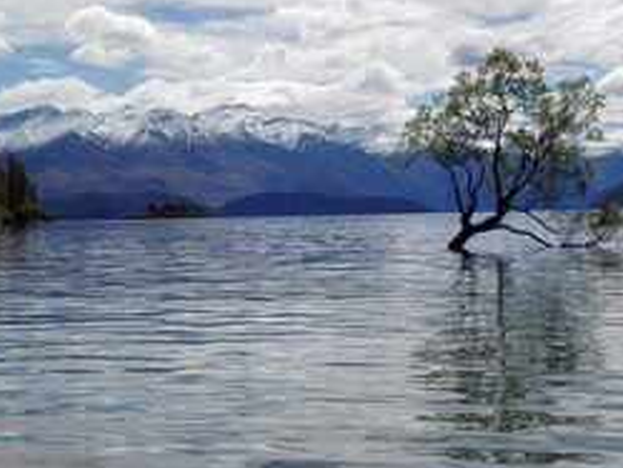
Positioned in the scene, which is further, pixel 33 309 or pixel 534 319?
pixel 33 309

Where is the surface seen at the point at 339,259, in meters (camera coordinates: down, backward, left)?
(1.92, -76.05, -2.16)

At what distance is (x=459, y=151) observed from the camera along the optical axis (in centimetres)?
7381

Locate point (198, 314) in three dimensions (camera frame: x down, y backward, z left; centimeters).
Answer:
(267, -3383, 366)

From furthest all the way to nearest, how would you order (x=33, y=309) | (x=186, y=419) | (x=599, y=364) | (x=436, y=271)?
(x=436, y=271)
(x=33, y=309)
(x=599, y=364)
(x=186, y=419)

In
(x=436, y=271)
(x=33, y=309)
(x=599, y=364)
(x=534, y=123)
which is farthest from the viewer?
(x=534, y=123)

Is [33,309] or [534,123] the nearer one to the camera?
[33,309]

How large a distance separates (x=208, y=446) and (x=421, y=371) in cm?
727

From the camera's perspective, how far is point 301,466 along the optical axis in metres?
12.4

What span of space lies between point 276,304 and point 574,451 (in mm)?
25142

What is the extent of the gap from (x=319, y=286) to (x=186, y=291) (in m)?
6.00

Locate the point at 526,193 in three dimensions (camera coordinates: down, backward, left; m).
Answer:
(-2.98, -73.70, -16.04)

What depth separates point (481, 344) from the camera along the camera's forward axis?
78.9 ft

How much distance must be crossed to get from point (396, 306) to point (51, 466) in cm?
2319

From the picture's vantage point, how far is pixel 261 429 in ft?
48.5

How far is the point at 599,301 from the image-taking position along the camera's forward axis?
34479 millimetres

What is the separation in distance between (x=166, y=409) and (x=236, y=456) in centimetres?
381

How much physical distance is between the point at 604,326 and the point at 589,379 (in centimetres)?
892

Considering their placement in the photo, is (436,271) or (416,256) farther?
(416,256)

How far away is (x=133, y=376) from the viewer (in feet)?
66.8

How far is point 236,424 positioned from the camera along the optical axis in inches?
600

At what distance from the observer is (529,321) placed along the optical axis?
94.5ft

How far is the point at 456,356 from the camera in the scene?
22.0m
